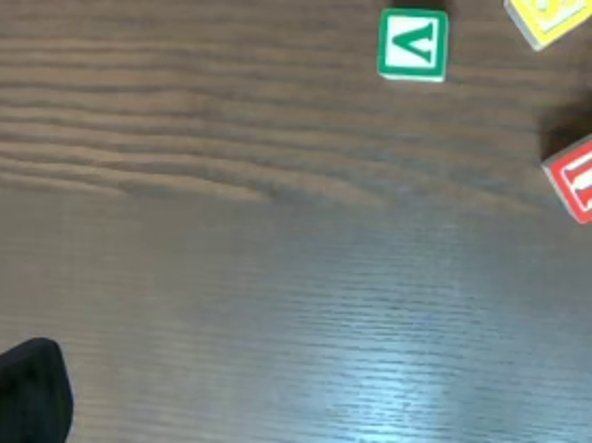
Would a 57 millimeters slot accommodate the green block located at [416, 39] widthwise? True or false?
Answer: true
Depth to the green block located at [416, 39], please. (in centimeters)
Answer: around 31.7 centimeters
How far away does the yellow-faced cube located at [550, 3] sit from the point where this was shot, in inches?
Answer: around 12.3 inches
